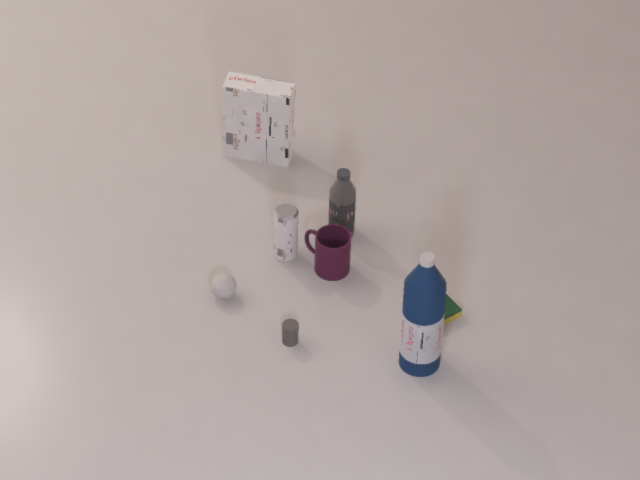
the cylinder at pixel <290, 332> distance from the spot at <310, 457>: 0.32m
viewer distance to the mug at pixel <331, 251>: 5.30m
the can at pixel <286, 232> range from camera: 5.34m
depth at the spot at <491, 95>: 5.83m
depth at the box at pixel <258, 119>: 5.55m
